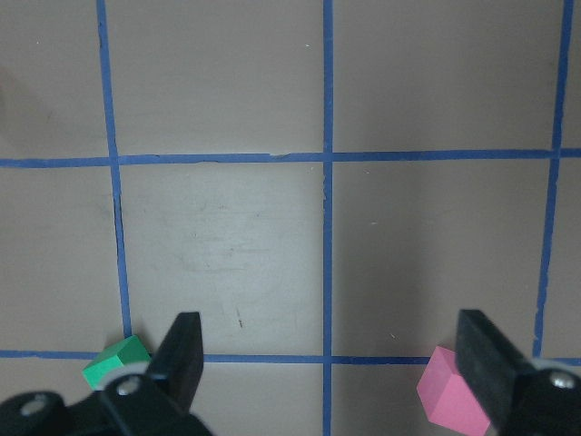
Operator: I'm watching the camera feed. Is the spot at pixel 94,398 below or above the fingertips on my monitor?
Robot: below
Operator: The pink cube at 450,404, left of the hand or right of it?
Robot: right
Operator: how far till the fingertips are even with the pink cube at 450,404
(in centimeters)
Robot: approximately 24.2 cm
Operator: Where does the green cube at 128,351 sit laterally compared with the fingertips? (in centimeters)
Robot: left 21.3 cm
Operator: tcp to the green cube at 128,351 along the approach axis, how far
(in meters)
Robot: approximately 0.293 m
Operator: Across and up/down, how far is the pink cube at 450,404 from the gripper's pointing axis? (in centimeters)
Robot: right 14.0 cm, then down 20.8 cm
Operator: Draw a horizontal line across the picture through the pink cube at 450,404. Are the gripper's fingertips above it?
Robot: yes
